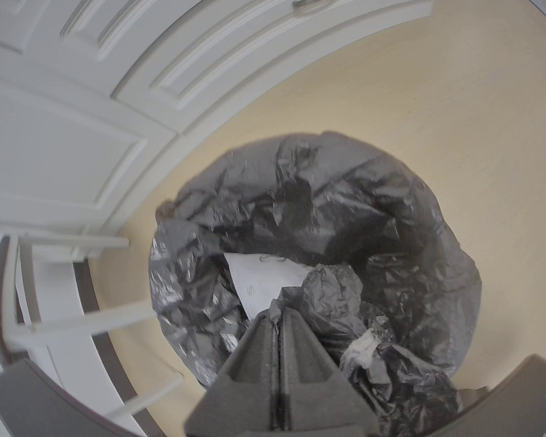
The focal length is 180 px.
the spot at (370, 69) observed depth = 314 mm
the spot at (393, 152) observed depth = 296 mm
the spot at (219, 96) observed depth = 346 mm
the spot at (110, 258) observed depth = 639 mm
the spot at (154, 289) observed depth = 128 mm
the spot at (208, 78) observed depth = 295 mm
